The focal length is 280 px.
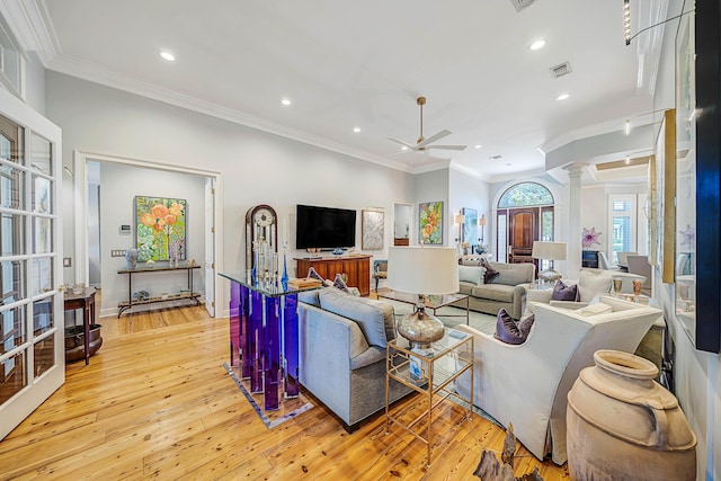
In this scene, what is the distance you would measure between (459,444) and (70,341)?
3779 mm

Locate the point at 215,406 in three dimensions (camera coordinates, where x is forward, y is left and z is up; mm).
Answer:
(2207, 1142, -1306)

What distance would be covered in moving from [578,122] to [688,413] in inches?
184

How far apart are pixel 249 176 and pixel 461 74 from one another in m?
3.40

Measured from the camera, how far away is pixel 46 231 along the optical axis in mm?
2363

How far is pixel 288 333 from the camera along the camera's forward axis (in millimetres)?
2312

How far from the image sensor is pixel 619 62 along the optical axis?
3.03 metres

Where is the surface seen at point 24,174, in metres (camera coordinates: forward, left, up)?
(2.12, 2.54, 0.50)

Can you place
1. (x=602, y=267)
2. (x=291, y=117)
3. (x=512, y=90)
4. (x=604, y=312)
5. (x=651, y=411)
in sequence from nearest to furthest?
1. (x=651, y=411)
2. (x=604, y=312)
3. (x=512, y=90)
4. (x=291, y=117)
5. (x=602, y=267)

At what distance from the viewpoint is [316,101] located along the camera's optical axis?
157 inches

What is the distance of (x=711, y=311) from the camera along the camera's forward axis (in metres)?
0.90

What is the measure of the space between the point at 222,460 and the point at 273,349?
69 cm

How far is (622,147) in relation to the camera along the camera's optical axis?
173 inches

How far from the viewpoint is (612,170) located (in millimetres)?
6898

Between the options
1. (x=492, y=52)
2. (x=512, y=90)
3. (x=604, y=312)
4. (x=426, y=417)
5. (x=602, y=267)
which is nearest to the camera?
(x=604, y=312)

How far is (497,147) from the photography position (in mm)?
5969

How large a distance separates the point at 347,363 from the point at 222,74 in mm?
3530

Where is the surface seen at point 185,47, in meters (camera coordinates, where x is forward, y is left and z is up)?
(2.87, 1.80, 1.98)

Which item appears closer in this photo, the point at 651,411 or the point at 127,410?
the point at 651,411

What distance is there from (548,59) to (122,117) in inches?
197

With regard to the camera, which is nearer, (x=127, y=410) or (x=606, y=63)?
(x=127, y=410)

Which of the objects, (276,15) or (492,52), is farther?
(492,52)

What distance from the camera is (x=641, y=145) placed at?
4219 mm
